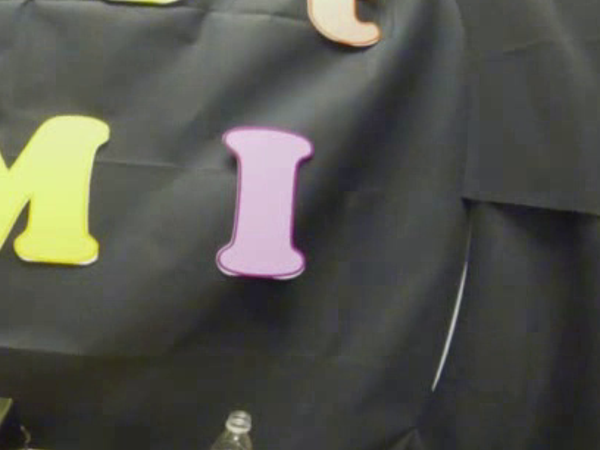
The point at [422, 411] sits 0.882m from the camera.
The distance between the lens and the point at [378, 375] is 0.845m.
From where the picture was taken, the point at [366, 234] is about 0.856m away.
From the look of it, the point at [212, 353] is 0.736m from the camera.
